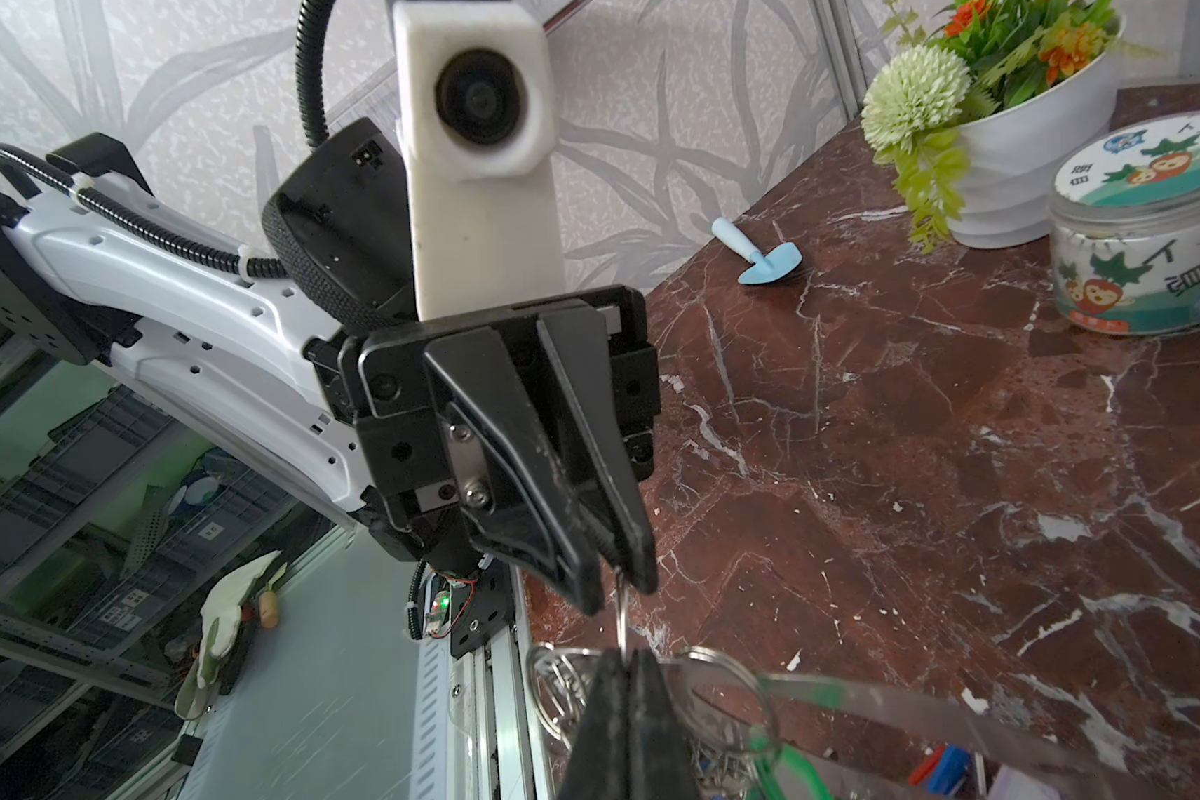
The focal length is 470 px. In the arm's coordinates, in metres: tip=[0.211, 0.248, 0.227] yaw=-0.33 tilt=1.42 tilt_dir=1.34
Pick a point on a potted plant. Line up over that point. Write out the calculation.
Potted plant: pixel (992, 110)
Going straight down, the gripper lands: below the image
Error right in the image ≈ 0.242 m
Error up in the image ≈ 0.319 m
Image right, in the arm's axes = (cos(yaw), sin(yaw)) = (cos(-0.33), sin(-0.33)) = (0.946, -0.324)
Image up, in the arm's axes = (-sin(yaw), cos(yaw)) = (0.324, 0.946)
Move = error right × image right + error up × image up = 0.242 × (0.946, -0.324) + 0.319 × (0.324, 0.946) = (0.332, 0.223) m
Target = tip + move = (0.211, 0.248) + (0.332, 0.223) = (0.543, 0.471) m
Distance to move = √(0.332² + 0.223²) = 0.400 m
Lined up before the move (within 0.02 m)? 0.400 ≥ 0.02, so no
